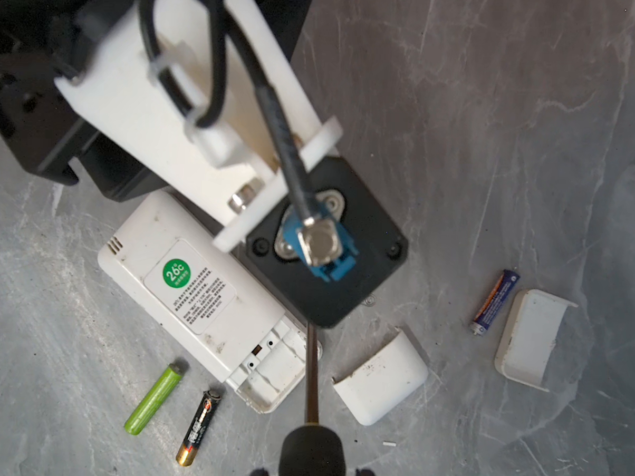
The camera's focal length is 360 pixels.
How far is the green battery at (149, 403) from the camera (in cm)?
20.0
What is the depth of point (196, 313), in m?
0.197
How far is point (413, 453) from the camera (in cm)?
23.3
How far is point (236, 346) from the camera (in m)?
0.200
